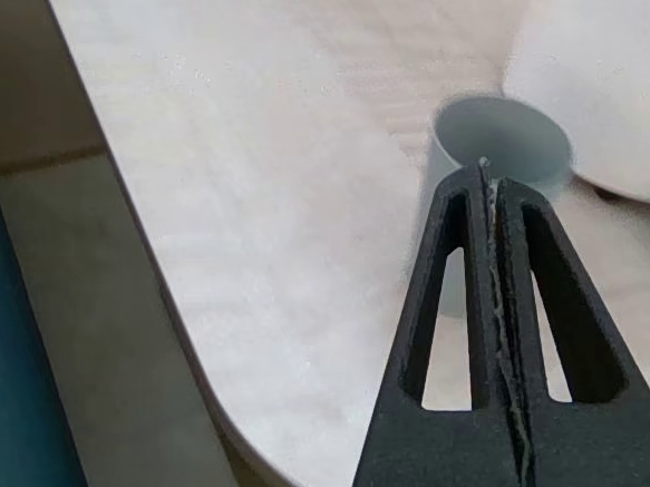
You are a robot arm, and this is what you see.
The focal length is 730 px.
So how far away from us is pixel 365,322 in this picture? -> Estimated at 43.4 centimeters.
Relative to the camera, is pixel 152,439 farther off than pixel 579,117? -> yep
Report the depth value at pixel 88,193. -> Around 152.3 centimeters.
